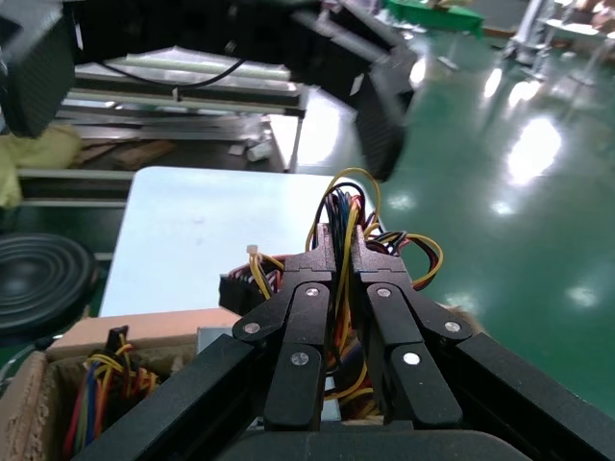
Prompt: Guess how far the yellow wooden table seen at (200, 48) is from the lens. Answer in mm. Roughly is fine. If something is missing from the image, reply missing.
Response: missing

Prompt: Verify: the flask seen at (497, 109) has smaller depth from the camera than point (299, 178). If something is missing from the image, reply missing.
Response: missing

Prompt: Is a white table in the frame?
Response: Yep.

Prompt: distance camera point (523, 227)
Answer in mm. Roughly is fine.
Response: 2251 mm.

